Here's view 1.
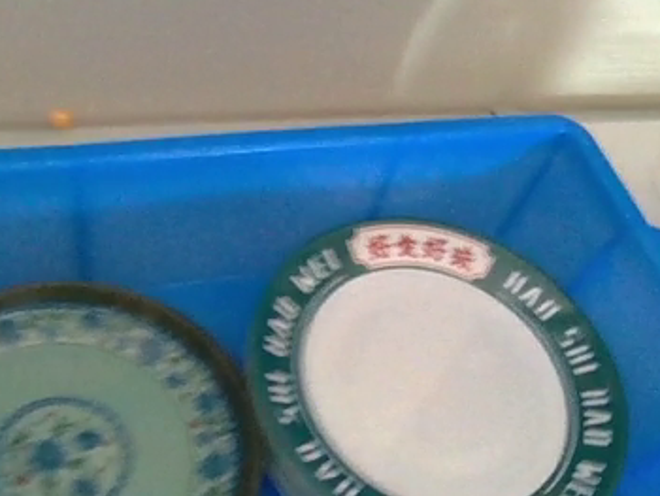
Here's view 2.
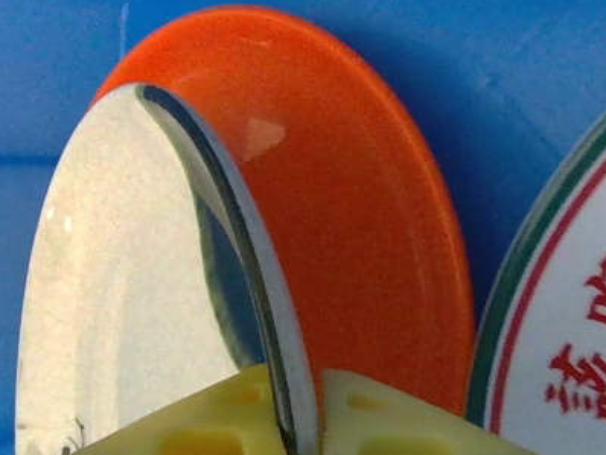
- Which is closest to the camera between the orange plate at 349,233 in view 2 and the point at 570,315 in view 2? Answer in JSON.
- {"result": "point at 570,315 in view 2"}
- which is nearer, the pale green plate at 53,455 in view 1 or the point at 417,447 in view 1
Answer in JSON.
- {"result": "pale green plate at 53,455 in view 1"}
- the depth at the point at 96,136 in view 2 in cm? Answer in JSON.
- {"result_cm": 14}
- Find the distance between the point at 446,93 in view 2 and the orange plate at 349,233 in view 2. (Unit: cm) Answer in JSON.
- {"result_cm": 4}
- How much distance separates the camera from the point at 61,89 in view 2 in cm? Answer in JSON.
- {"result_cm": 19}
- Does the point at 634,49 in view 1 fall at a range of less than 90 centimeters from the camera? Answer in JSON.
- {"result": true}
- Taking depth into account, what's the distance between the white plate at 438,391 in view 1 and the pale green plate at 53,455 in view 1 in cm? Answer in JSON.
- {"result_cm": 18}
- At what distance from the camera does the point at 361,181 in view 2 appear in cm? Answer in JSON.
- {"result_cm": 13}
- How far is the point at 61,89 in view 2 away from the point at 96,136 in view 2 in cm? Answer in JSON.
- {"result_cm": 6}
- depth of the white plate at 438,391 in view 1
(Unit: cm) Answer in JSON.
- {"result_cm": 35}
